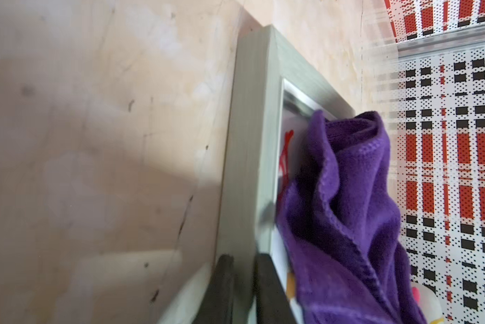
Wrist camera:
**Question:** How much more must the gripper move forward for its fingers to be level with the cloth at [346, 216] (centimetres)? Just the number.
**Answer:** 2.7

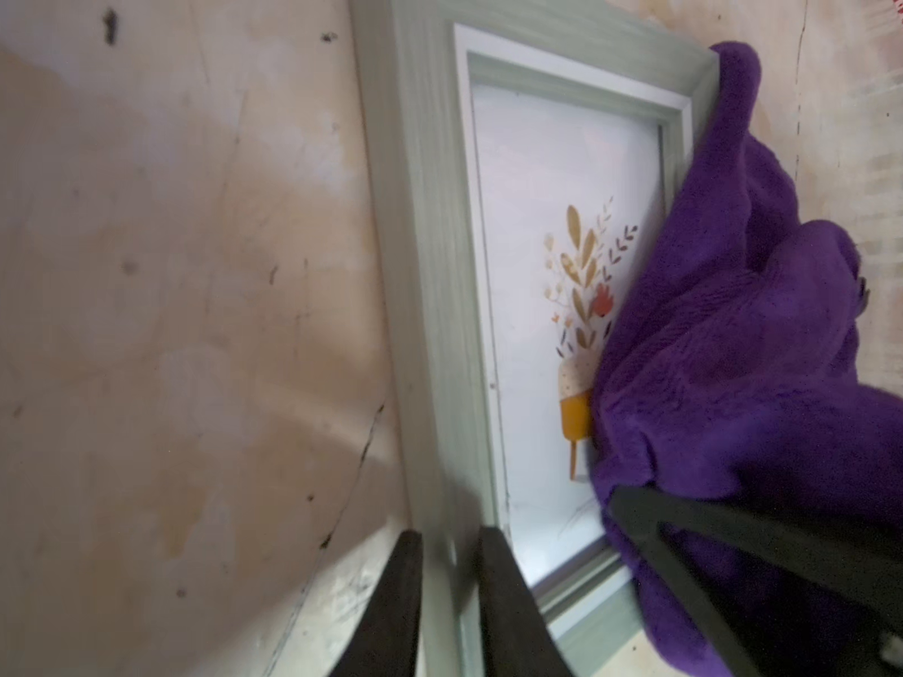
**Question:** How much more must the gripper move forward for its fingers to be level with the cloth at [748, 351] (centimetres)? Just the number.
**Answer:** 4.5

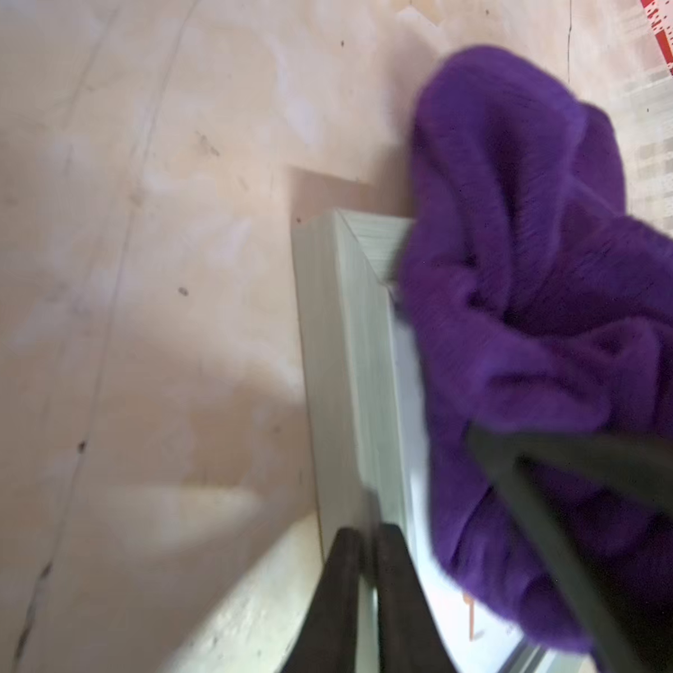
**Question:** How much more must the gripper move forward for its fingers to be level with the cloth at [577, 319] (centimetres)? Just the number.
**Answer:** 3.2

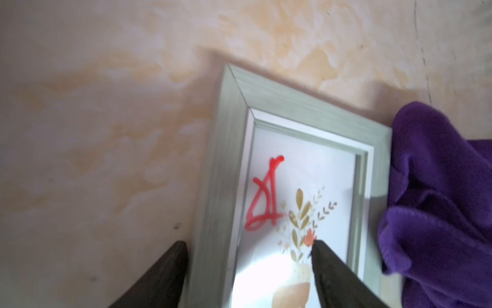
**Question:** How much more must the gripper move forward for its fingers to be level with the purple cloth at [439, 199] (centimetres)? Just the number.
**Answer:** 4.6

